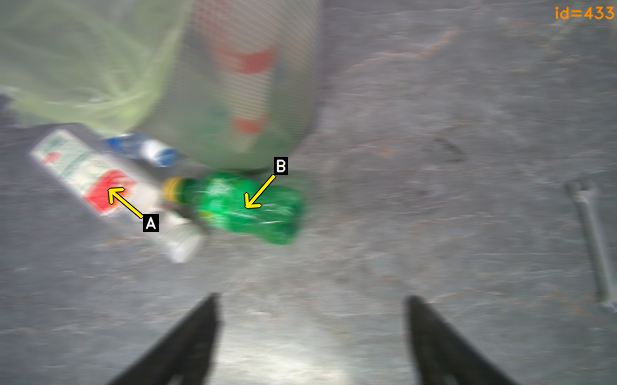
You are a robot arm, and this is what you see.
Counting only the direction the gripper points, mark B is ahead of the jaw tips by 13 centimetres.
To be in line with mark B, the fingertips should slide 7 centimetres to the left.
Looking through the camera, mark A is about 24 centimetres away.
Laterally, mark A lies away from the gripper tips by 23 centimetres to the left.
